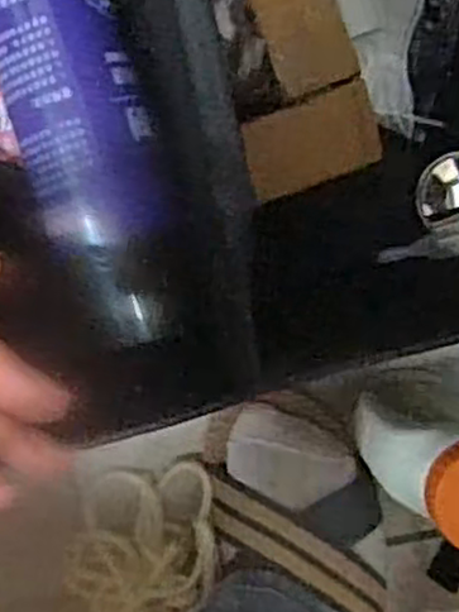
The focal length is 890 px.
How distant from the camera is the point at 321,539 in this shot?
20.82 inches

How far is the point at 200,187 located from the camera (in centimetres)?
43.0

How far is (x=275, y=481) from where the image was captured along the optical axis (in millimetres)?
531

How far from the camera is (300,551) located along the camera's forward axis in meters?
0.53

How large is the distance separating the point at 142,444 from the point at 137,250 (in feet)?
0.50

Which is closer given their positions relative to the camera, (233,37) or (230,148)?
(233,37)

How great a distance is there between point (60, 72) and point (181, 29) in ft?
0.19

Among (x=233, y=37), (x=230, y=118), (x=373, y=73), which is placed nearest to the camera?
(x=233, y=37)

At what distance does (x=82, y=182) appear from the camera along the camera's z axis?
40.3cm

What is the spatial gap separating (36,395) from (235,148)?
0.24 meters

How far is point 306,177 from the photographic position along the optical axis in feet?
1.45

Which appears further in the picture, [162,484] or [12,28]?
[162,484]

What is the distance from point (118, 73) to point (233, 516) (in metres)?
0.27

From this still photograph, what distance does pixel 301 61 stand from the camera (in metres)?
0.42

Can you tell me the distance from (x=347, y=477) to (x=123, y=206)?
0.22 metres

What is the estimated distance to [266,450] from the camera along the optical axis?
53.1 cm

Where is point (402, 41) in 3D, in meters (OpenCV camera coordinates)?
(0.097, -0.149, 0.505)

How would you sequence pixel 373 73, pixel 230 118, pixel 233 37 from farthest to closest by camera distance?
pixel 373 73
pixel 230 118
pixel 233 37

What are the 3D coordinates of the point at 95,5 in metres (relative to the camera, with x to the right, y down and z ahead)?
(-0.060, -0.134, 0.392)

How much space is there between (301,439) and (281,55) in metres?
0.23

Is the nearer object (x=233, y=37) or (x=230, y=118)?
(x=233, y=37)

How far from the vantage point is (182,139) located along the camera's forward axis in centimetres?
42.0

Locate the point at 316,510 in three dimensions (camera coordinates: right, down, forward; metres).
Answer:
(0.051, 0.119, 0.529)
